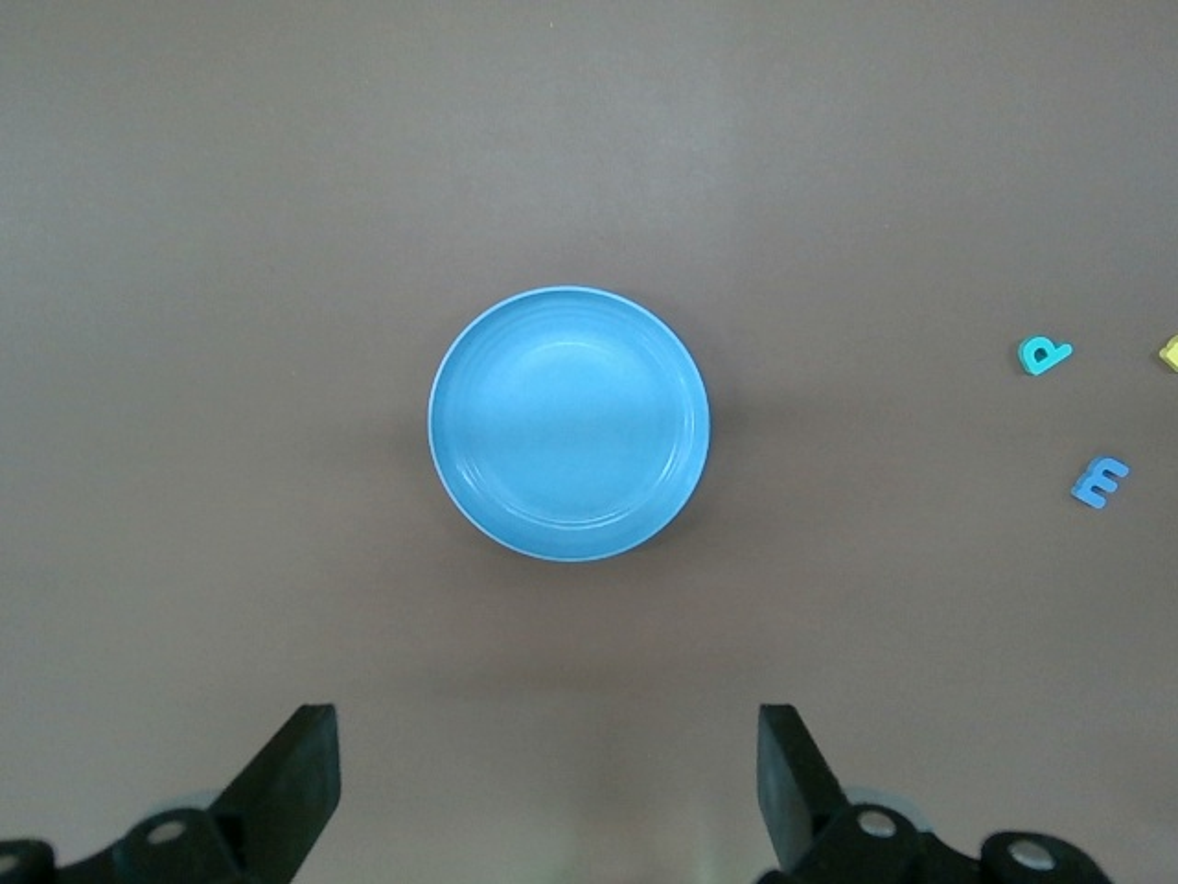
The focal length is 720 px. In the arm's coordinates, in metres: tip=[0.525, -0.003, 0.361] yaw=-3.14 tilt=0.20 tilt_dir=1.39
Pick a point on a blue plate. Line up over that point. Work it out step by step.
Blue plate: at (565, 400)
Spot straight below the gripper: (598, 396)
Error right in the image ≈ -0.023 m
Error up in the image ≈ -0.003 m
Image right, in the arm's axes = (cos(yaw), sin(yaw)) = (cos(-3.14), sin(-3.14)) = (-1.000, -0.002)
Image up, in the arm's axes = (-sin(yaw), cos(yaw)) = (0.002, -1.000)
Move = error right * image right + error up * image up = -0.023 * (-1.000, -0.002) + (-0.003) * (0.002, -1.000) = (0.023, 0.003) m
Goal = tip + move = (0.525, -0.003) + (0.023, 0.003) = (0.548, 0.000) m
Distance to move = sqrt(0.023^2 + 0.003^2) = 0.023 m
Lined up before the move (within 0.02 m)? 0.023 >= 0.02, so no
